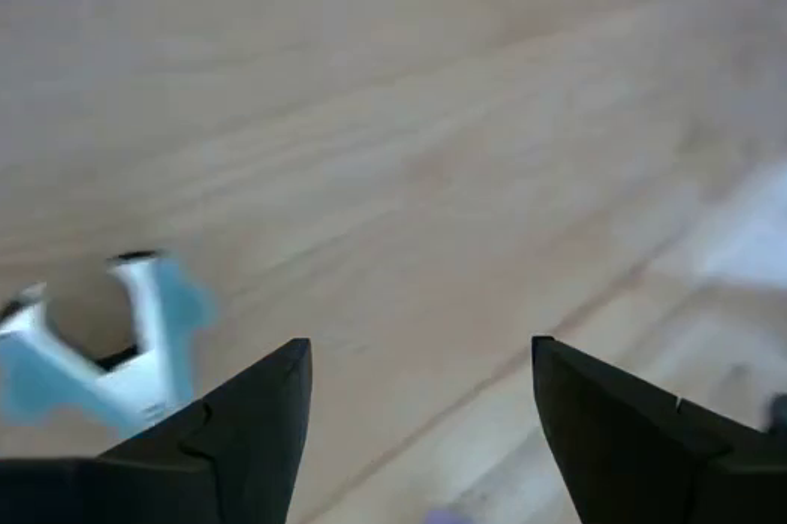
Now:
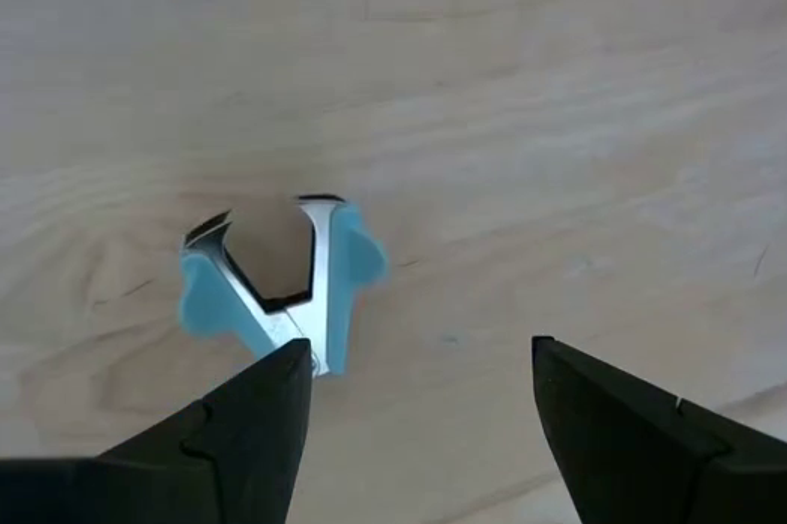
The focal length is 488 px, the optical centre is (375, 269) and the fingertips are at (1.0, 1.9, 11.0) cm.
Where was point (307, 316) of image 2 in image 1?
[149, 363]
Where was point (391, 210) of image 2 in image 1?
[210, 249]
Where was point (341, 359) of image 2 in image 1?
[192, 394]
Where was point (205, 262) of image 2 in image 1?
[23, 341]
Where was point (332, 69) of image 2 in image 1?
[123, 127]
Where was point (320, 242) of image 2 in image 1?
[147, 296]
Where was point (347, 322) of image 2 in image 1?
[188, 359]
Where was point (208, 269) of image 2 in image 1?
[28, 347]
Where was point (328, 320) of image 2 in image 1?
[171, 362]
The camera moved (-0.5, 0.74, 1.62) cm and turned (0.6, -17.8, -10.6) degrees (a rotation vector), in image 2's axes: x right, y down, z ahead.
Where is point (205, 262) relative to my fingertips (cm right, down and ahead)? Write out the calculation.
In image 1: (23, 341)
Lens distortion: small
Without the rotation = (23, 341) rotated by (-0.6, 17.8, 10.6) degrees = (209, 292)
Parallax in y = 292 − 262 = 30 px
Pixels from centre = 292 − 269 = 23 px
Depth = (focal length × move down − pixels from centre × move ahead) ÷ parallax = (488 × 0.74 − 23 × 1.62) ÷ 30 = (361.12 − 37.26) ÷ 30 = 323.86 ÷ 30 = 10.8 cm
Right of the camera = (x − centre x) × depth ÷ focal length = (205 − 375) × 10.8 ÷ 488 = -3.8 cm
Down from the camera = (y − centre y) × depth ÷ focal length = (262 − 269) × 10.8 ÷ 488 = -0.2 cm
Offset = (right, down, depth) − fingertips = (-3.8, -0.2, 10.8) − (1.0, 1.9, 11.0) = (-4.8, -2.1, -0.2) cm
Between the fingers? no
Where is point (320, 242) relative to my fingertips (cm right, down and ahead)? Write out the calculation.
In image 1: (147, 296)
Lens distortion: small
Without the rotation = (147, 296) rotated by (-0.6, 17.8, 10.6) degrees = (311, 273)
Parallax in y = 273 − 242 = 31 px
Pixels from centre = 273 − 269 = 4 px
Depth = (focal length × move down − pixels from centre × move ahead) ÷ parallax = (488 × 0.74 − 4 × 1.62) ÷ 31 = (361.12 − 6.48) ÷ 31 = 354.64 ÷ 31 = 11.4 cm
Right of the camera = (x − centre x) × depth ÷ focal length = (320 − 375) × 11.4 ÷ 488 = -1.3 cm
Down from the camera = (y − centre y) × depth ÷ focal length = (242 − 269) × 11.4 ÷ 488 = -0.6 cm
Offset = (right, down, depth) − fingertips = (-1.3, -0.6, 11.4) − (1.0, 1.9, 11.0) = (-2.3, -2.5, 0.4) cm
Between the fingers? no
